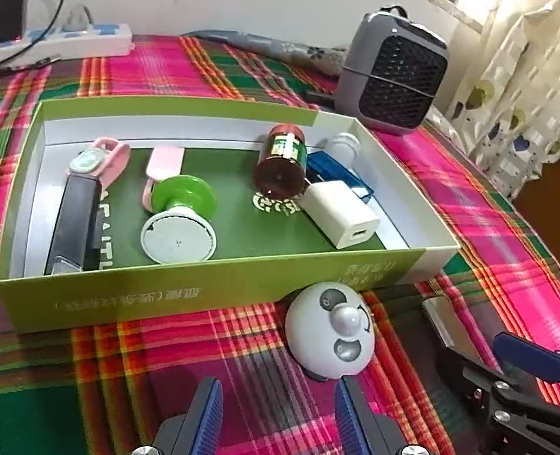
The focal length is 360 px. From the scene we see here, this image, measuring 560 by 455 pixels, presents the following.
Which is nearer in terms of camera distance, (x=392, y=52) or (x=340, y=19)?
(x=392, y=52)

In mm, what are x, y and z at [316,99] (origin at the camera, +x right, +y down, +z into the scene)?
(41, -149, 397)

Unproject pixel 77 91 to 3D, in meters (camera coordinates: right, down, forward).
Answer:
(-0.172, -0.126, 0.263)

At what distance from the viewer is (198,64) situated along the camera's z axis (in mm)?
391

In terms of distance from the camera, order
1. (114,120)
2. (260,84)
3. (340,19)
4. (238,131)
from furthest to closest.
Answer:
1. (340,19)
2. (260,84)
3. (238,131)
4. (114,120)

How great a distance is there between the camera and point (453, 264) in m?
0.253

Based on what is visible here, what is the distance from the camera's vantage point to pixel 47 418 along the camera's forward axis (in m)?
0.099

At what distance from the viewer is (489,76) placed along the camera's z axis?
1.815ft

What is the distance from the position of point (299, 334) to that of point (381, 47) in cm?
29.8

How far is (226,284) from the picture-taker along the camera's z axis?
145 millimetres

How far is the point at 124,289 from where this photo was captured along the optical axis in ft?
0.405

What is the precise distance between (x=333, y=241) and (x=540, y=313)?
0.709 ft

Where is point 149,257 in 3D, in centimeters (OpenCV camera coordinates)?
(-6.3, 1.3, 16.6)

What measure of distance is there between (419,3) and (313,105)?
430 mm

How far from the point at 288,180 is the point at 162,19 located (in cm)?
41.2

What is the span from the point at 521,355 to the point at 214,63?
428mm

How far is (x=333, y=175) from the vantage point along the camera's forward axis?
9.77 inches

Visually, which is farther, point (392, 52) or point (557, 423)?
point (392, 52)

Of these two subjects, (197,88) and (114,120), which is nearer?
(114,120)

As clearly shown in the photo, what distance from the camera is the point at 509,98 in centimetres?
56.5

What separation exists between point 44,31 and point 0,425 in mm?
441

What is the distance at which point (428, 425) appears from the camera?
147 millimetres

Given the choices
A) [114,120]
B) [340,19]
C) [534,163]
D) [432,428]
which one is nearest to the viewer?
[432,428]
